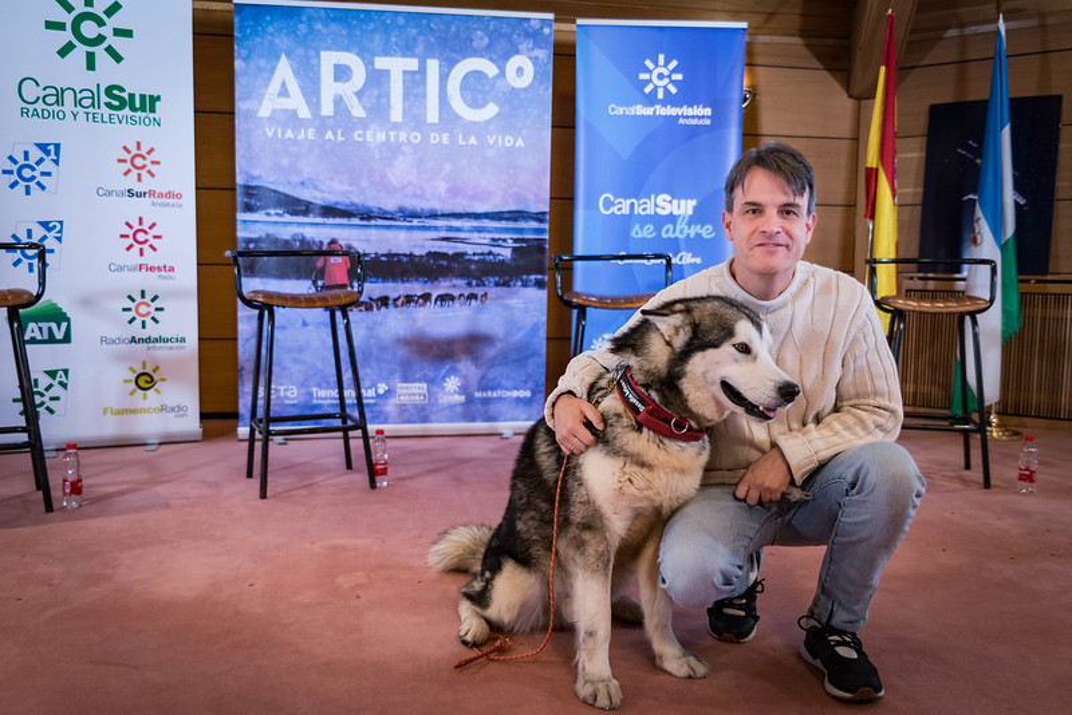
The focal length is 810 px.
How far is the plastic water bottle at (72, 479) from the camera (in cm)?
302.3
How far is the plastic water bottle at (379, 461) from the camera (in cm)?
342.4
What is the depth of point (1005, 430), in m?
4.531
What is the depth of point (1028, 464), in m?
3.346
